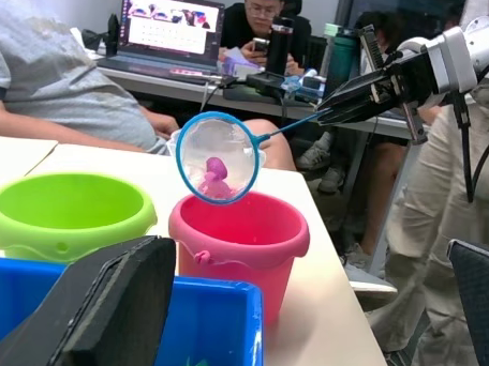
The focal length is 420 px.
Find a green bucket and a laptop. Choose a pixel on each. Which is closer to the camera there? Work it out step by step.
Green bucket: pixel (101, 209), depth ~ 38.3 cm
Laptop: pixel (169, 35), depth ~ 141.2 cm
Comparison: 38.3 < 141.2
Closer: green bucket
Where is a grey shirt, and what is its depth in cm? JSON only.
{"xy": [24, 60], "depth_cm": 81.9}
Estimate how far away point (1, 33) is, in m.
0.796
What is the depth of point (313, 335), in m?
0.392
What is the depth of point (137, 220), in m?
0.316
